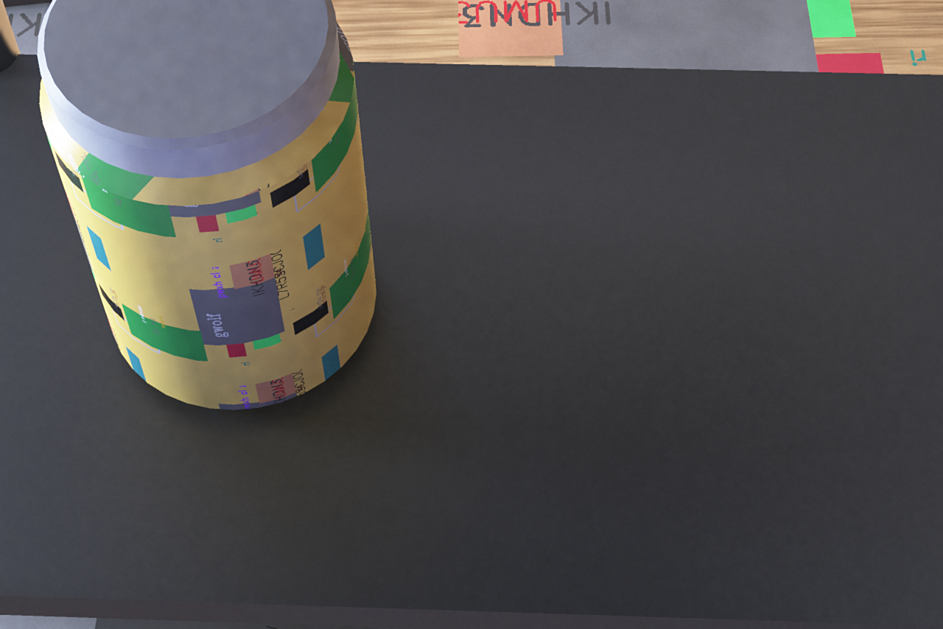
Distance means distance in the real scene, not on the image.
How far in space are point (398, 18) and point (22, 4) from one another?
0.711ft

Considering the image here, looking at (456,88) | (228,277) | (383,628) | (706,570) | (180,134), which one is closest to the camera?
(180,134)

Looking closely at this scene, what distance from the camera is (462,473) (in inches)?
20.38

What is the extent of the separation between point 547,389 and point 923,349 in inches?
4.57

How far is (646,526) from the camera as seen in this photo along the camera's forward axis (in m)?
0.508

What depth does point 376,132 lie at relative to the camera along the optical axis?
590 mm

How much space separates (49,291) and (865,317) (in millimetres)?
255

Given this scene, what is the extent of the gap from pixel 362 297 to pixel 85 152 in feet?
0.352

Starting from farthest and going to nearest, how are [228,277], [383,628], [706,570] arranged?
[383,628] > [706,570] > [228,277]

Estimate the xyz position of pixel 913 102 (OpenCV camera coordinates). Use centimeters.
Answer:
(14.9, -7.2, 59.4)

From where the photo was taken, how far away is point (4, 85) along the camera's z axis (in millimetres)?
604

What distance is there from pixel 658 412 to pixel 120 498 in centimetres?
16.1

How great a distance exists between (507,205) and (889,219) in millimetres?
123

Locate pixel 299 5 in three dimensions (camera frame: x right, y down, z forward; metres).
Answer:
(-0.044, -0.079, 0.451)

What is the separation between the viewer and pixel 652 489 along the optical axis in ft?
1.687

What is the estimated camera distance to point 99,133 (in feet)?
1.412

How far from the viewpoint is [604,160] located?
1.910ft

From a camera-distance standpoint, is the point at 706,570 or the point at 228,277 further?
the point at 706,570

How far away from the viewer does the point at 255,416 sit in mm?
529

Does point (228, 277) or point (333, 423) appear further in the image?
point (333, 423)

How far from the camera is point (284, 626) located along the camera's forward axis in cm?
78.7

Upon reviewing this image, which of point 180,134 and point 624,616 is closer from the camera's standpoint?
point 180,134

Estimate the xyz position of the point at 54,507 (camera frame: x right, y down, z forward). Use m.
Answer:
(-0.121, 0.056, 0.513)
